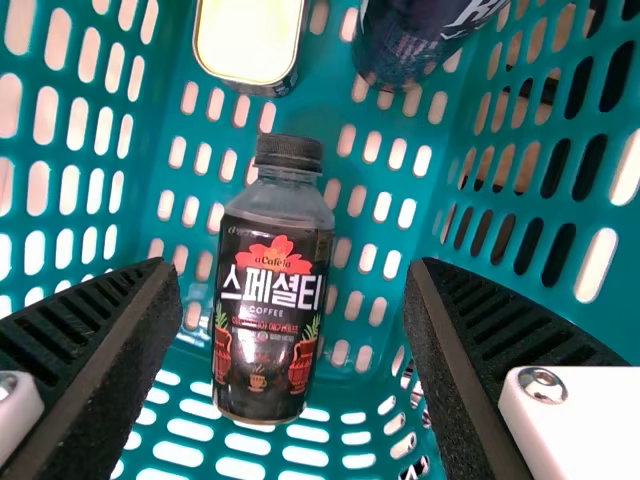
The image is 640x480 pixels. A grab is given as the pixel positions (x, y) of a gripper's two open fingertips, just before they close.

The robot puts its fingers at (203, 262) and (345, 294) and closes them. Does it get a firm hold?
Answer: Yes

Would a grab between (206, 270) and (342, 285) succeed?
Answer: Yes

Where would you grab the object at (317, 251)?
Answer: [[203, 267], [345, 283]]

